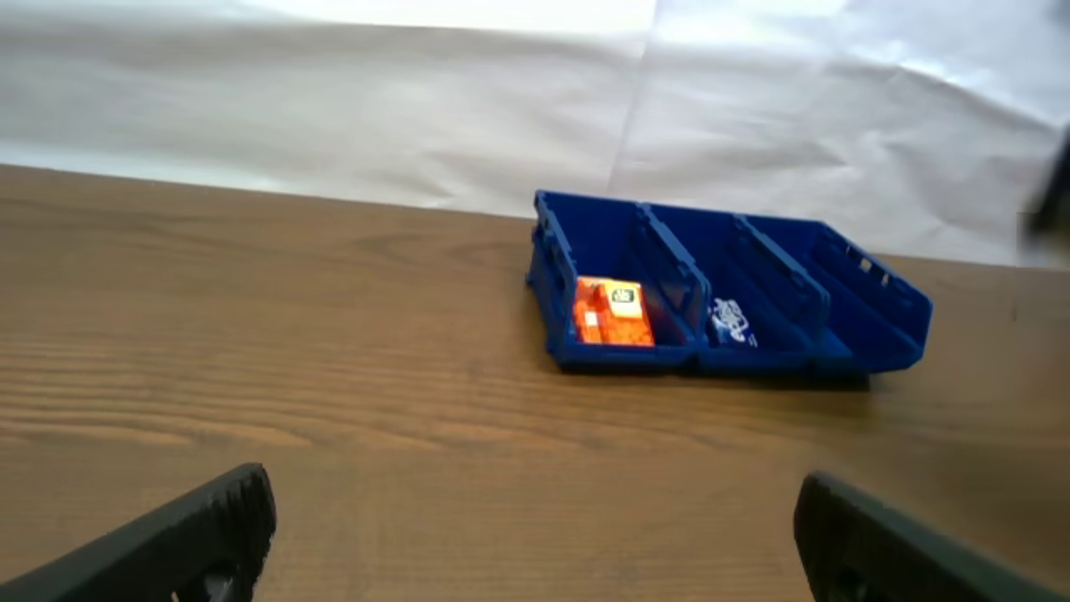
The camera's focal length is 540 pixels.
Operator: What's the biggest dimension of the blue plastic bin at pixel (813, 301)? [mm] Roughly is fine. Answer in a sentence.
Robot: It's about 319 mm long.
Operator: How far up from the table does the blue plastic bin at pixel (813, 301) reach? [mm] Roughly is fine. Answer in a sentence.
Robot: I'd say 82 mm.
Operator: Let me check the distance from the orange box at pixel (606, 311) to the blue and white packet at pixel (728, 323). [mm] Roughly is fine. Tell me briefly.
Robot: Roughly 110 mm.
